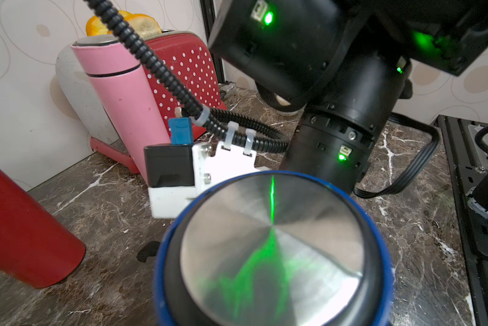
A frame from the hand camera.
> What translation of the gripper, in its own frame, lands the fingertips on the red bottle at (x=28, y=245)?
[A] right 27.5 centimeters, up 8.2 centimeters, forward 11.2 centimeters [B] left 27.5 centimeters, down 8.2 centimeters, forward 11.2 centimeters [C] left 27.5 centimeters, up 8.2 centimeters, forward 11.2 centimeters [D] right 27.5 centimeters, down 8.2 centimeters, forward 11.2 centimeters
B
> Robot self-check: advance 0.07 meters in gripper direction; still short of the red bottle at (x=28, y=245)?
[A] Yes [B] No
A
